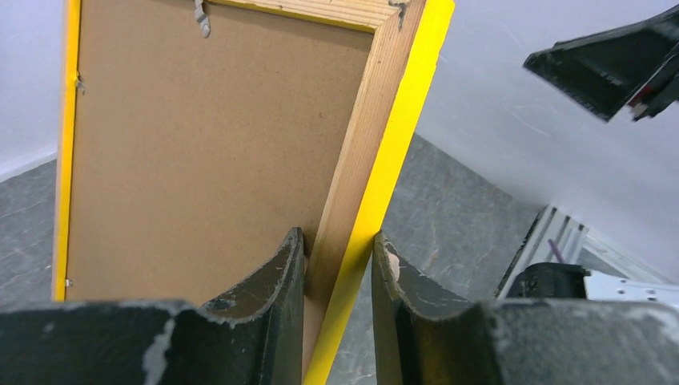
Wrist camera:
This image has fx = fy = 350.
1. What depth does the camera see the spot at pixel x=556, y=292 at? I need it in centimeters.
44.0 cm.
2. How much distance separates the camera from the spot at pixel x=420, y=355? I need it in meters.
0.052 m.
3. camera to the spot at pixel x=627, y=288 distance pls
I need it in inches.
16.6 in.
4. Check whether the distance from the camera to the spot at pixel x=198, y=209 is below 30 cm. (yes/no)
Yes.
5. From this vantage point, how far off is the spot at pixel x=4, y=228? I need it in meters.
0.496 m.
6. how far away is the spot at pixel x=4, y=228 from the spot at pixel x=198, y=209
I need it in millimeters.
520 mm.
